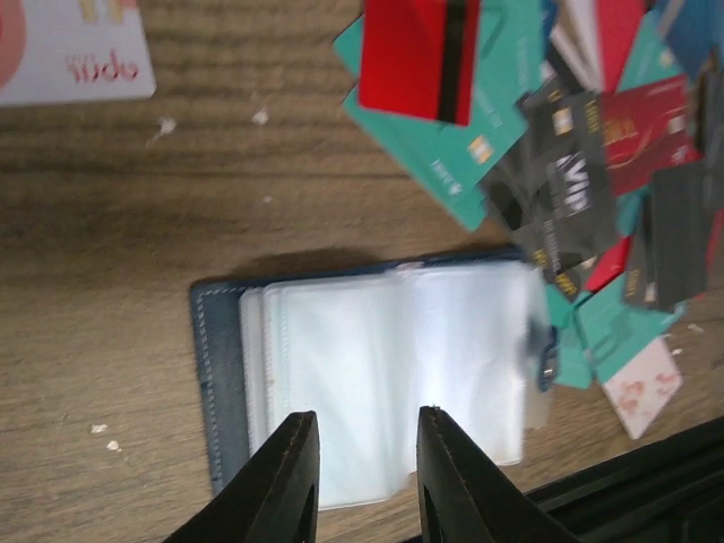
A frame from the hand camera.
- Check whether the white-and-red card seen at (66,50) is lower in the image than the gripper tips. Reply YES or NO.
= NO
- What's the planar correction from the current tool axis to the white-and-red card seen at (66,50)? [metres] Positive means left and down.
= (+0.10, -0.08)
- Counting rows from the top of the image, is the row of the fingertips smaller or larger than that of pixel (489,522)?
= smaller
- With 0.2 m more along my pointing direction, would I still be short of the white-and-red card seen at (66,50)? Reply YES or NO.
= NO
